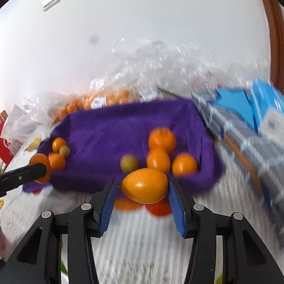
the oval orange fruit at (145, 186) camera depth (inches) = 4
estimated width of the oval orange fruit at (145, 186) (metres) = 0.04
